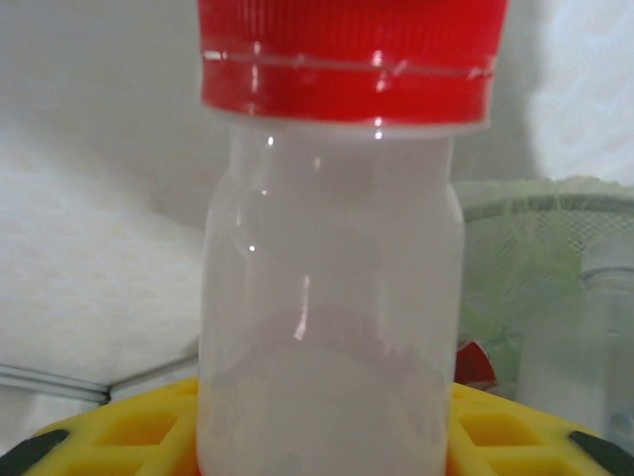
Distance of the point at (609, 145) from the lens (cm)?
36.8cm
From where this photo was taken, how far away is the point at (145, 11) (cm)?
24.0cm
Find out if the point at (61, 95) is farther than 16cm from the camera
yep
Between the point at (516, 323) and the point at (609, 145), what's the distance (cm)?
23.3cm
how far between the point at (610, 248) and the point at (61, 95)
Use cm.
34.8cm
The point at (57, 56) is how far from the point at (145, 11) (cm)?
7.0cm
